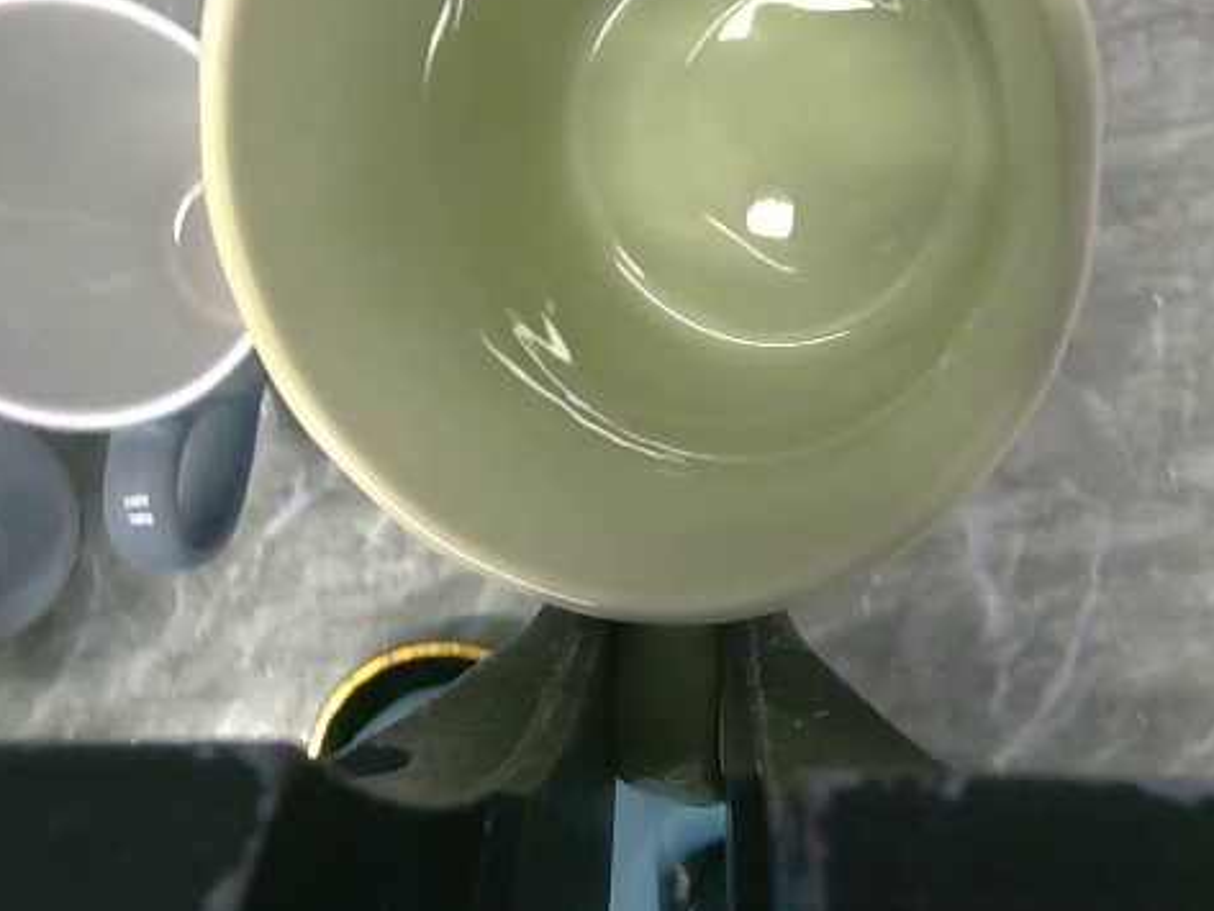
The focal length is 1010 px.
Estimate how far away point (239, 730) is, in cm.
25.6
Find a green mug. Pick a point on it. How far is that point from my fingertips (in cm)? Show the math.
Where the fingertips would meet: pixel (682, 577), depth ≈ 14.9 cm
Green mug: pixel (650, 170), depth ≈ 14.7 cm
Ahead = object depth - fingertip depth = 14.7 - 14.9 = -0.2 cm
Right of the fingertips ≈ -0.5 cm
Down from the fingertips ≈ -6.0 cm
Distance = sqrt(ahead^2 + right^2 + down^2) = sqrt((-0.2)^2 + (-0.5)^2 + (-6.0)^2) = 6.0 cm
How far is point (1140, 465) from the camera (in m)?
0.27
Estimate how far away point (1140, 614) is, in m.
0.28
